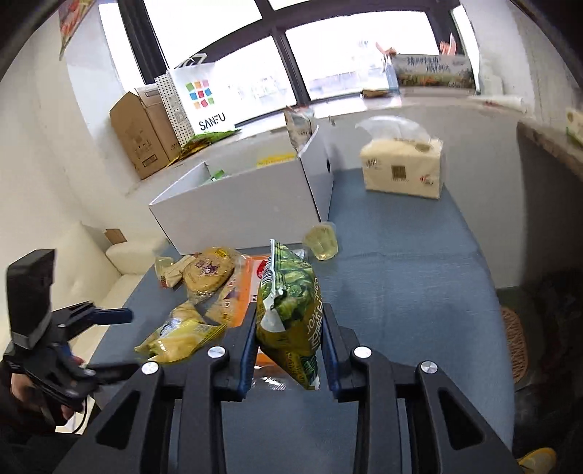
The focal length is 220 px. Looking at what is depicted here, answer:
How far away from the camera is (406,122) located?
0.247 metres

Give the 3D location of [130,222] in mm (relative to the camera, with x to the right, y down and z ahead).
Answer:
(-765, -148, 896)

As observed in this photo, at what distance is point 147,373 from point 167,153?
93.5 cm

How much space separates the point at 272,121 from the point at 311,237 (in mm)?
571

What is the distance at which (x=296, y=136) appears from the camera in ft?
1.094

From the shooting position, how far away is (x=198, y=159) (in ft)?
1.876

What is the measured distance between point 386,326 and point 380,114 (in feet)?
1.349

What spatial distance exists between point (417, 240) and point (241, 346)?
9.69 inches

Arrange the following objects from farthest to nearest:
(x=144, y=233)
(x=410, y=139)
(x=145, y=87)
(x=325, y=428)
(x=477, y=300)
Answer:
(x=144, y=233)
(x=145, y=87)
(x=410, y=139)
(x=477, y=300)
(x=325, y=428)

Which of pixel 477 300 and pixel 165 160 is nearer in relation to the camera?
pixel 477 300

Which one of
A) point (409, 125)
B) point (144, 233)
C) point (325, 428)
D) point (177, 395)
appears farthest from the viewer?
point (144, 233)

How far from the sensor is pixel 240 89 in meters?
0.893

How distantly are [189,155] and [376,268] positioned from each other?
726mm

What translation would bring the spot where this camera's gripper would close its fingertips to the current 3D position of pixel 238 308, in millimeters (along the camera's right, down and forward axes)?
(-53, 23, 100)

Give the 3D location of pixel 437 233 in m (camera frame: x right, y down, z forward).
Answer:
(0.191, -0.024, 0.240)

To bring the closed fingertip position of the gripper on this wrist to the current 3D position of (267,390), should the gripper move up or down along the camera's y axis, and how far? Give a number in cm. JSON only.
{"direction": "down", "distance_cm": 8.5}

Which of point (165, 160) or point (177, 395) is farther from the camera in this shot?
point (165, 160)

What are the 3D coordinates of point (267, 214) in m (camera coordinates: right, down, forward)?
(-0.026, -0.050, 0.296)

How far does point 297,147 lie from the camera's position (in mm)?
345

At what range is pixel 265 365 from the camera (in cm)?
18.4

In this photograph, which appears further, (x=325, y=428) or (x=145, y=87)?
(x=145, y=87)

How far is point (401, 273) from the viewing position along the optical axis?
218mm

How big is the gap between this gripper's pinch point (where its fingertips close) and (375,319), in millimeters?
105

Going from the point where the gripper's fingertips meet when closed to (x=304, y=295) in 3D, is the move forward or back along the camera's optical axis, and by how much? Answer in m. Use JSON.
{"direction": "back", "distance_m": 0.033}

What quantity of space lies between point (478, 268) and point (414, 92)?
65.3 cm

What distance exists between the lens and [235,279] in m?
0.267

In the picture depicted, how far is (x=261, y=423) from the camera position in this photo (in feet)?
0.484
